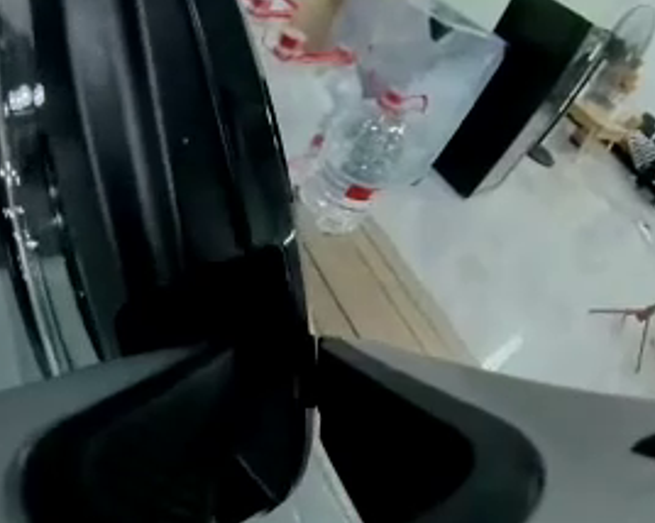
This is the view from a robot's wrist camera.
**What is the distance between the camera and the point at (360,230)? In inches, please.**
approx. 52.1 inches

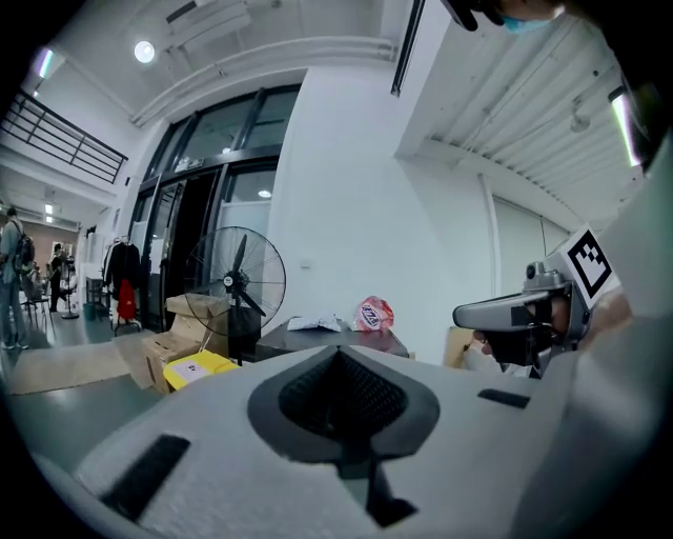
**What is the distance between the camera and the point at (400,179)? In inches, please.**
approx. 54.2 inches

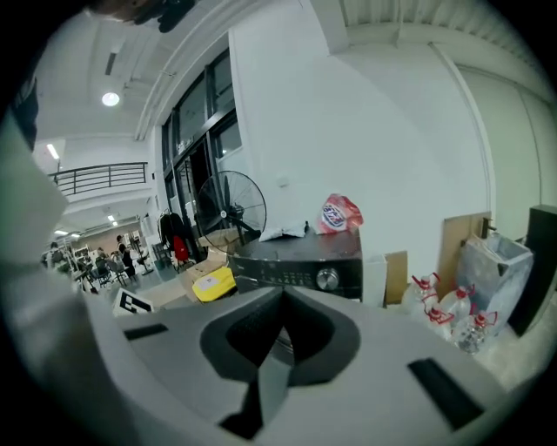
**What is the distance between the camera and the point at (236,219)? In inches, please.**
approx. 46.1 inches

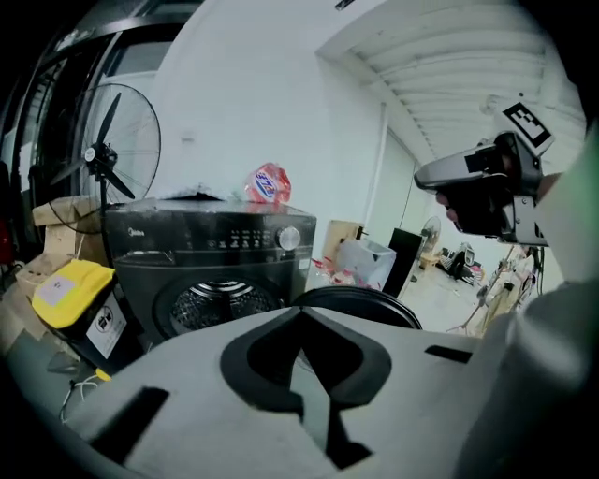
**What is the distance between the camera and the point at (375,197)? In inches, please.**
approx. 74.4 inches

